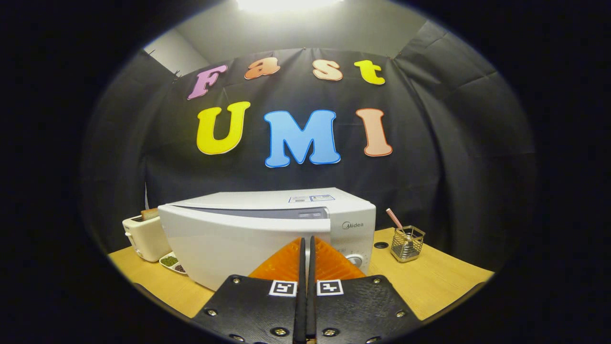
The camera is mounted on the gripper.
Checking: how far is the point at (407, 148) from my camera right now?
About 64.4 cm
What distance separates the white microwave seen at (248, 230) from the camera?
About 15.4 cm
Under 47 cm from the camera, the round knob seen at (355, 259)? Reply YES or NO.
YES
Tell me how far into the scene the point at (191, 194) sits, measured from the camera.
About 63.3 cm
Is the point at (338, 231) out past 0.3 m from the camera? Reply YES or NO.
NO
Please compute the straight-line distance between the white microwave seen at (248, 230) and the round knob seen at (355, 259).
About 16.8 cm
